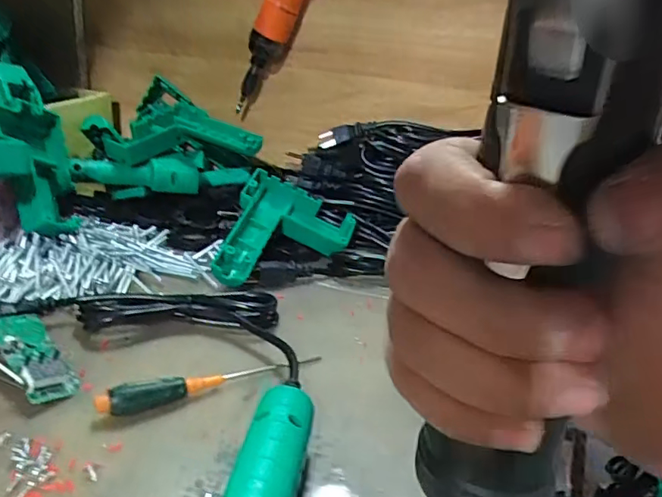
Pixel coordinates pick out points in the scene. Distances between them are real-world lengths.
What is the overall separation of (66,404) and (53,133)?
30.9 cm

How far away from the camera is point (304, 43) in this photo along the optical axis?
2.140ft

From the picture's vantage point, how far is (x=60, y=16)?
68.3 cm

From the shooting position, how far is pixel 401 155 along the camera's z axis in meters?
0.60

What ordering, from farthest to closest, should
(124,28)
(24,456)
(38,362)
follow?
(124,28)
(38,362)
(24,456)

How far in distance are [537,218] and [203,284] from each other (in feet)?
1.38

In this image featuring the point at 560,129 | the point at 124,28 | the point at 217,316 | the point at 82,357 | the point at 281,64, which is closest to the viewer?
the point at 560,129

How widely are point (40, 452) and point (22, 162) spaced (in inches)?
9.90

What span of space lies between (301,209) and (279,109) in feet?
0.58

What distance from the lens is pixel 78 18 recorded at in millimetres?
697

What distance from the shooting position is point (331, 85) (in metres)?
0.66

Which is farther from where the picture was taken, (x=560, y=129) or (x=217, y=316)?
(x=217, y=316)

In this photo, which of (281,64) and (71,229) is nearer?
(71,229)

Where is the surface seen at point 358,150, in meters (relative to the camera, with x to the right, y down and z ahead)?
(0.032, -0.115, 0.637)

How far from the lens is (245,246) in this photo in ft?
1.68

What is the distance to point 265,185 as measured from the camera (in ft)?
1.89

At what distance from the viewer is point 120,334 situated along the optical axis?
0.41 metres

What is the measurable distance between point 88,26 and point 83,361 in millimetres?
537

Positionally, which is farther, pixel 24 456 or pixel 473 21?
pixel 473 21

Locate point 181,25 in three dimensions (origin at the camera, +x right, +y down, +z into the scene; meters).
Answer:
(-0.195, -0.291, 0.710)

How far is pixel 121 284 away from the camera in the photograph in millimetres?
479

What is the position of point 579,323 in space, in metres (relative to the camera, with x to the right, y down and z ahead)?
(0.057, 0.017, 0.124)

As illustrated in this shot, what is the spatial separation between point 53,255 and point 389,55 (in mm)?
427
